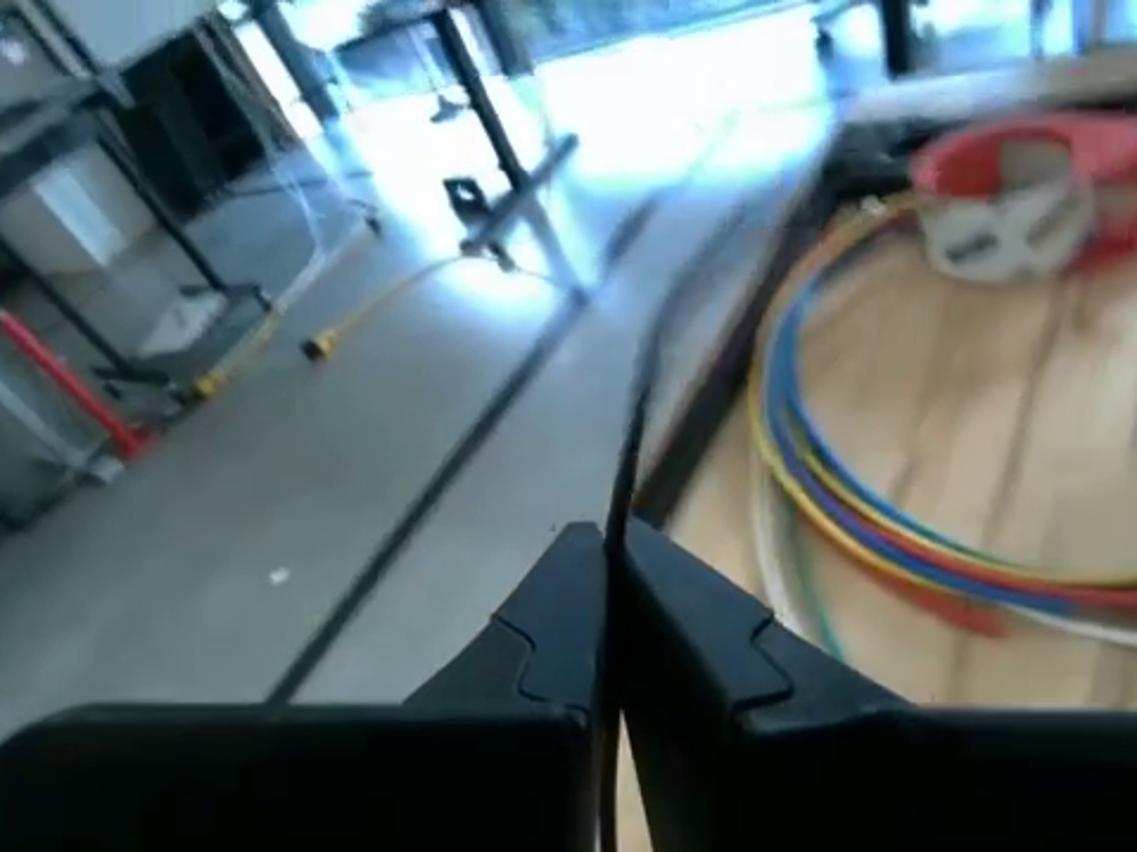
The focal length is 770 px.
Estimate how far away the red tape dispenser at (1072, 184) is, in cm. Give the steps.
Actual size ≈ 8.7 cm
Opposite edges: (1063, 112), (1084, 270)
Apparent size = √((1084 - 1063)² + (270 - 112)²) = 159 px
Distance from the camera = focal length · actual size / apparent size = 770 · 8.7 / 159 = 42.1 cm
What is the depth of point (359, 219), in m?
3.50
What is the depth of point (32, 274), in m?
2.75
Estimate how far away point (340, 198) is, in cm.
381.4
